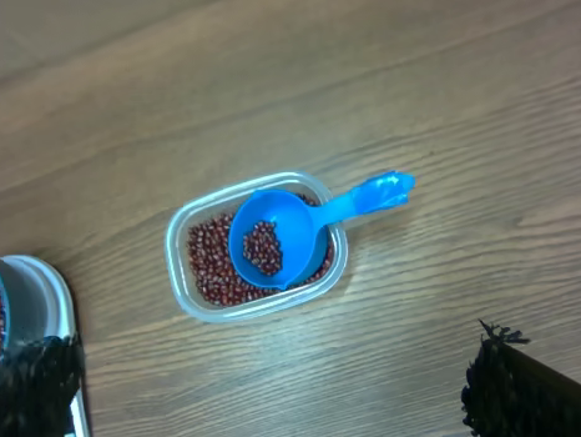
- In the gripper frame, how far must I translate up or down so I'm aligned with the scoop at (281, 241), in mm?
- Down by 124 mm.
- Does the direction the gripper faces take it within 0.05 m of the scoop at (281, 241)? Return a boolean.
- False
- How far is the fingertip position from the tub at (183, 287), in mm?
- Approximately 287 mm.
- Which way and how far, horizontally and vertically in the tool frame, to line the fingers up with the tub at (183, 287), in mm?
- Left by 88 mm; down by 144 mm.
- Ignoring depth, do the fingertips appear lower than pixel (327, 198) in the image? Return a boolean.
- True.
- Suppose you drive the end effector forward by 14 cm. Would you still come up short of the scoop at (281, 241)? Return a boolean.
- True
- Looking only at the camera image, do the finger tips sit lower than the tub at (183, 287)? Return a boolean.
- True.
